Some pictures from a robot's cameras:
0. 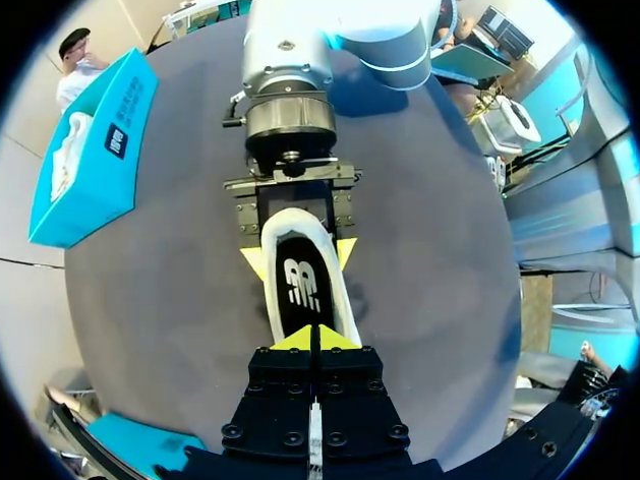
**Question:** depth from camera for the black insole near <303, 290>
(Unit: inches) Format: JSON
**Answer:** {"value_in": 8.5}

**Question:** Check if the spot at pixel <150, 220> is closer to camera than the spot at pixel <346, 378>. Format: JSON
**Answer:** {"value": false}

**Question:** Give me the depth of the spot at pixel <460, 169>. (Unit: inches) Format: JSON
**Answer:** {"value_in": 11.7}

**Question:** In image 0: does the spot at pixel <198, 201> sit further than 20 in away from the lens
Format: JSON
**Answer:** {"value": false}

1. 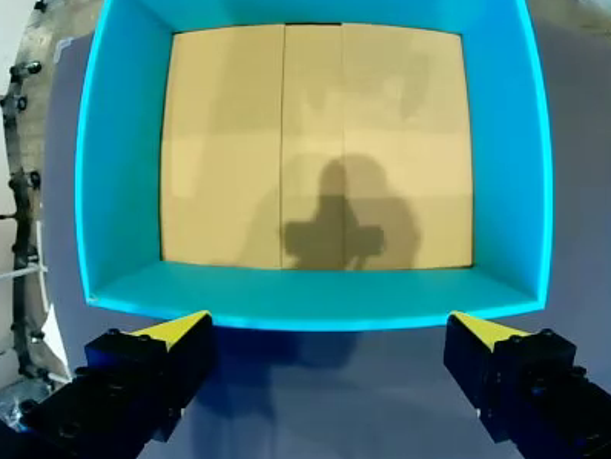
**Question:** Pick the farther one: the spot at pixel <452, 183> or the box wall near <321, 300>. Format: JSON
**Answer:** {"value": "spot at pixel <452, 183>"}

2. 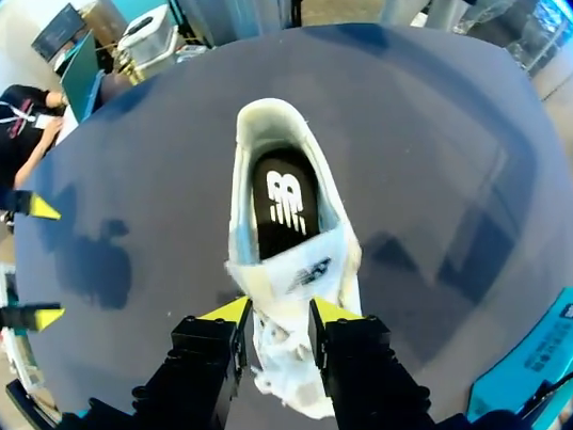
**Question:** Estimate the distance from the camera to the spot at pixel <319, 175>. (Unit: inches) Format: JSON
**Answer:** {"value_in": 6.2}

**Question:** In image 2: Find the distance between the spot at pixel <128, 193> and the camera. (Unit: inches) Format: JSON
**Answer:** {"value_in": 10.5}

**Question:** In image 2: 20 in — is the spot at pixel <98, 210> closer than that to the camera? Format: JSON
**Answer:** {"value": true}

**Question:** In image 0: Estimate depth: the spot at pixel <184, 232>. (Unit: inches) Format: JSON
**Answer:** {"value_in": 10.2}

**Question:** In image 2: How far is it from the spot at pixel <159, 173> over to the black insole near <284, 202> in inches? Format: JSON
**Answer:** {"value_in": 7.4}

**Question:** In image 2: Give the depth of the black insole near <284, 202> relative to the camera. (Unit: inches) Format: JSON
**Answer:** {"value_in": 7.9}

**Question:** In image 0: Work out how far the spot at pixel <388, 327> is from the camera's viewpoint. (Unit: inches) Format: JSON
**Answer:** {"value_in": 10.0}

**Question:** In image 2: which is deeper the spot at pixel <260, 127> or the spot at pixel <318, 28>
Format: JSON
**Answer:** {"value": "spot at pixel <318, 28>"}

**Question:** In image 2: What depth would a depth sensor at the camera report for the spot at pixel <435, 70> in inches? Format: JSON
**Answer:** {"value_in": 10.4}

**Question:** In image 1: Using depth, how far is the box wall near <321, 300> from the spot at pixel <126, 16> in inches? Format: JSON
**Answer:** {"value_in": 12.7}

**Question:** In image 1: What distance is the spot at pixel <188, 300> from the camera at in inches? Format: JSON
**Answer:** {"value_in": 9.6}

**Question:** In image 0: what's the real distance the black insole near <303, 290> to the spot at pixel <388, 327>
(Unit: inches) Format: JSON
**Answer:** {"value_in": 5.0}

